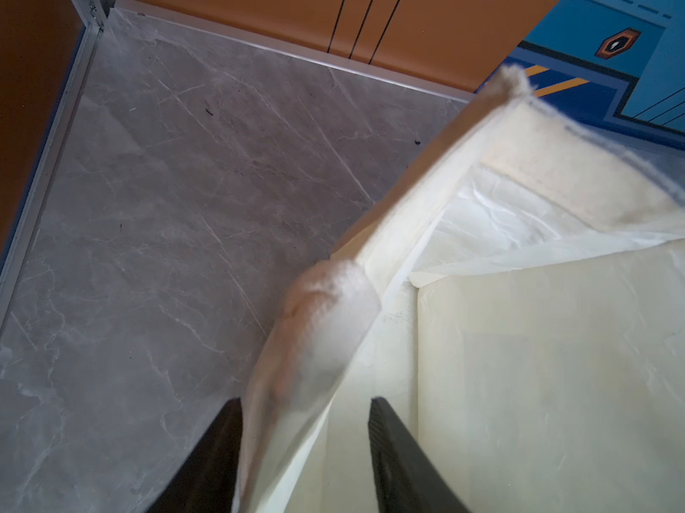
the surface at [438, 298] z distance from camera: 34.5 cm.
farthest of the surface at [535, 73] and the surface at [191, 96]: The surface at [535, 73].
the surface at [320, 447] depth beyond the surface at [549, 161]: 21.4 cm.
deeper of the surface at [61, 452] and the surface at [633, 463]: The surface at [61, 452].
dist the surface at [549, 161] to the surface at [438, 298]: 26.4 cm.
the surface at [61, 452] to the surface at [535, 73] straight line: 80.1 cm.
